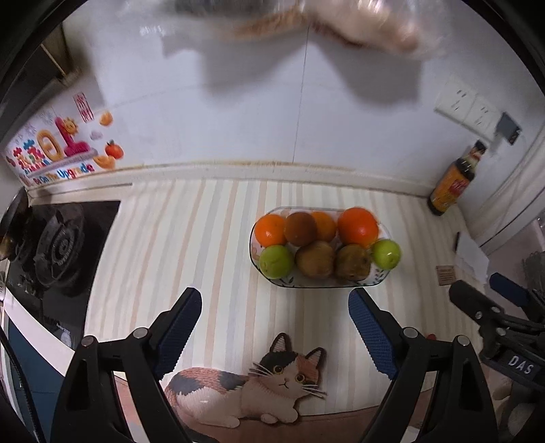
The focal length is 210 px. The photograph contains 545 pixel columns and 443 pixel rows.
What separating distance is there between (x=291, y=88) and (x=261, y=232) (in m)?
0.25

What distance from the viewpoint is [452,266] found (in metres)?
0.37

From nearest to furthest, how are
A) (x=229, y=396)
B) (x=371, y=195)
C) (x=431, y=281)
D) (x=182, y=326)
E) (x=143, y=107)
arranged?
(x=182, y=326) < (x=229, y=396) < (x=143, y=107) < (x=431, y=281) < (x=371, y=195)

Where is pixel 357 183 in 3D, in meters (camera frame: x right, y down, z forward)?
(0.200, -0.113, 0.462)

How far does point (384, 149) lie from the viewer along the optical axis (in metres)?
0.38

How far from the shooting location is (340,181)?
46.0cm

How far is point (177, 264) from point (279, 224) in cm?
20.6

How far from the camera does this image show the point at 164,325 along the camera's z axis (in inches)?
3.01

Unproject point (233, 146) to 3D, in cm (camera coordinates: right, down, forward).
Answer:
(-8.3, -17.6, 40.1)

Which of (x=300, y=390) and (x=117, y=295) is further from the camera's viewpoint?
(x=117, y=295)

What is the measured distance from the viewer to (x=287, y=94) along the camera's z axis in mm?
296

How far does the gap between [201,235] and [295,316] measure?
233 millimetres

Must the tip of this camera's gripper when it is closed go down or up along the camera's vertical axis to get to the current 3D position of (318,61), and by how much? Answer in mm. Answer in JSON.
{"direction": "up", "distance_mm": 295}

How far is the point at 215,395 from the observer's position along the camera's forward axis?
0.830 feet

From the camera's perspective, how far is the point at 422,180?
17.22 inches

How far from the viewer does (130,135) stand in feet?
1.15

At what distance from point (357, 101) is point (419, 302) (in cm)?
40.1

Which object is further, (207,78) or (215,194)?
(215,194)

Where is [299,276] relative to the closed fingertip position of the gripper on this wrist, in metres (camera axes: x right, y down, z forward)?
(0.044, 0.042, 0.217)

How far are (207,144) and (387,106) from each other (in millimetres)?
363

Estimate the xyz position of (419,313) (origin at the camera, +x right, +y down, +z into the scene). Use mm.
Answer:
(292, 164, 323)

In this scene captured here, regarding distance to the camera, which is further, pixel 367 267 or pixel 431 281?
pixel 431 281

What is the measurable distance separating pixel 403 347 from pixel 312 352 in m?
0.28

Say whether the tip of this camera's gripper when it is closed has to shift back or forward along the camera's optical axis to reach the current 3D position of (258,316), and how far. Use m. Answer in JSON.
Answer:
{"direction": "forward", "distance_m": 0.196}

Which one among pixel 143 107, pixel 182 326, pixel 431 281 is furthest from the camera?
pixel 431 281

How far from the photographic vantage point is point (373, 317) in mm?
83

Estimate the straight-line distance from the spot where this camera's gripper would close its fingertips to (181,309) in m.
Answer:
0.06
